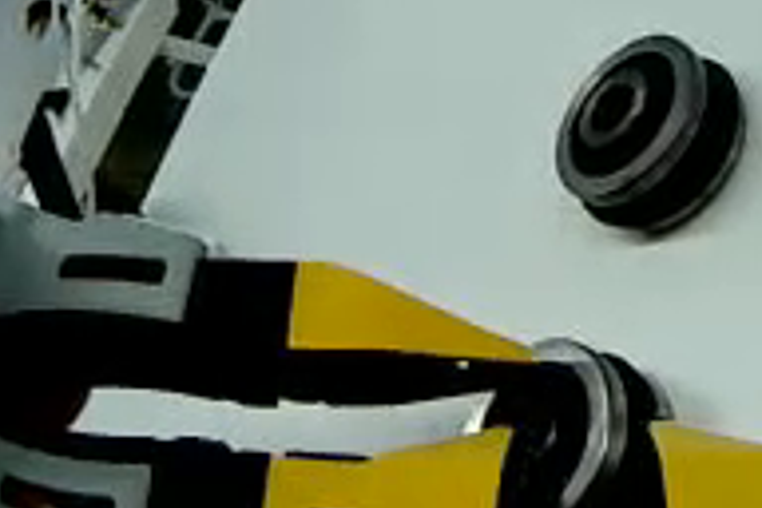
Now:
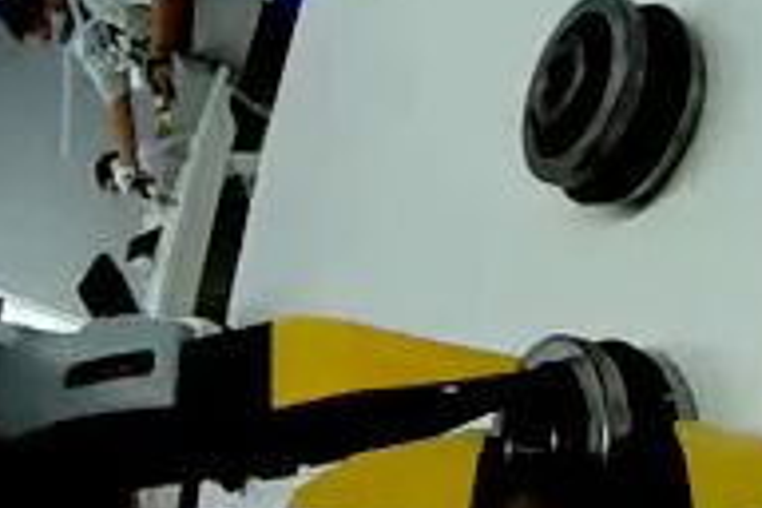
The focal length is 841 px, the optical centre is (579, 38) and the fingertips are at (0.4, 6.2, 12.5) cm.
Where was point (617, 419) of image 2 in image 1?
[616, 430]
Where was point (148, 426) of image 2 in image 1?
[147, 335]
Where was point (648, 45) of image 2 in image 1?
[707, 102]
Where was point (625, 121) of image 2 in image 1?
[670, 165]
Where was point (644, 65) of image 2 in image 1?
[699, 119]
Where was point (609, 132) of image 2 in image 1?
[653, 172]
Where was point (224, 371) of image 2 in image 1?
[238, 298]
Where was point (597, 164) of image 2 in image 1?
[631, 195]
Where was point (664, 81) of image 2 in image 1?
[711, 137]
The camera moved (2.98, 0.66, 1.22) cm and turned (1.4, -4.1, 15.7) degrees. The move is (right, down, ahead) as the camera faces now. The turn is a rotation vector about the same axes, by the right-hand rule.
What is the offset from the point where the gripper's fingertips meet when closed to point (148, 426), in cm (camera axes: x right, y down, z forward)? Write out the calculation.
Same point in image 1: (147, 335)
Lens distortion: too large to triangulate
Depth by eye ≈ 13.7 cm
Right of the camera ≈ -8.5 cm
Down from the camera ≈ 7.6 cm
Offset = (right, down, depth) - fingertips = (-8.5, 7.6, 13.7) - (0.4, 6.2, 12.5) = (-8.9, 1.4, 1.2) cm
If I closed now, would that point be between the fingertips? no
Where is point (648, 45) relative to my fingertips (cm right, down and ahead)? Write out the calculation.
Same point in image 1: (707, 102)
Lens distortion: small
With the camera's turn undone = (707, 102) rotated by (-1.4, 4.1, -15.7) degrees = (785, 78)
Disparity in x = 785 - 648 = 137 px
Pixels from centre = 785 - 579 = 206 px
Depth = (focal length × move right - pixels from centre × move ahead) / disparity = (841 × 2.98 - 206 × 1.22) / 137 = (2506.18 - 251.32) / 137 = 2254.86 / 137 = 16.5 cm
Right of the camera = (x - centre x) × depth / focal length = (648 - 579) × 16.5 / 841 = 1.4 cm
Down from the camera = (y - centre y) × depth / focal length = (45 - 38) × 16.5 / 841 = 0.1 cm
Offset = (right, down, depth) - fingertips = (1.4, 0.1, 16.5) - (0.4, 6.2, 12.5) = (1.0, -6.1, 4.0) cm
If I closed now, would that point be between the fingertips? no
